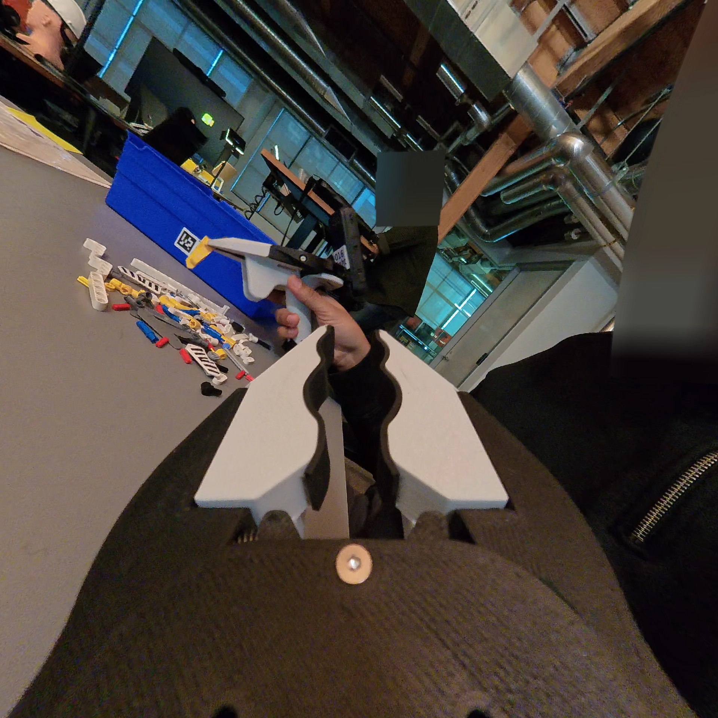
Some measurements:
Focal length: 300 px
Q: Determine the distance from the blue bin located at (175, 209) to the grey table located at (58, 408). Tell me briefly.
A: Close to 15.0 in.
Q: Distance, point (467, 90) to point (619, 533)? Tell me briefly.
A: Looks like 134.7 in.
Q: Find the distance between the grey table located at (58, 408) and the camera. Answer in a sentence.
A: The grey table located at (58, 408) sits about 5.6 in away.
Q: Report the point-to-point distance between point (627, 153) and point (712, 607). Answer in a sentence.
A: That's roughly 138.6 in.
Q: For this photo, is point (642, 104) or the blue bin located at (175, 209) closer to the camera? Reply in plain English.
A: The blue bin located at (175, 209), by the look of it.
Q: Compute the depth of point (627, 153) in camera coordinates. Tell me briefly.
A: Somewhere near 95.9 in.
